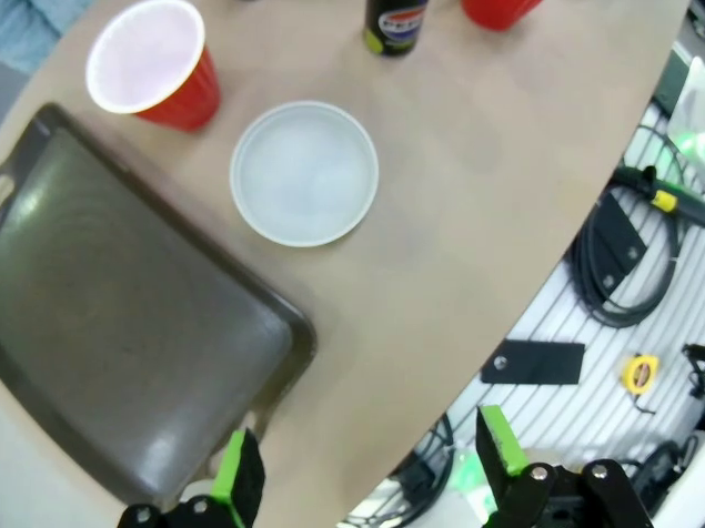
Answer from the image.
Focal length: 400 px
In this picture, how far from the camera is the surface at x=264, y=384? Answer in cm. about 33.4 centimeters
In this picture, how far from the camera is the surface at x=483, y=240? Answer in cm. about 36.7 centimeters
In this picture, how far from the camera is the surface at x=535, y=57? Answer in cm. about 37.7 centimeters
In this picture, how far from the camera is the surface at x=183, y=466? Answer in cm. about 32.4 centimeters
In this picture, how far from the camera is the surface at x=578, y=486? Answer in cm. about 8.0 centimeters
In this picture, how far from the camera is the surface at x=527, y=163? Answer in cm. about 37.5 centimeters
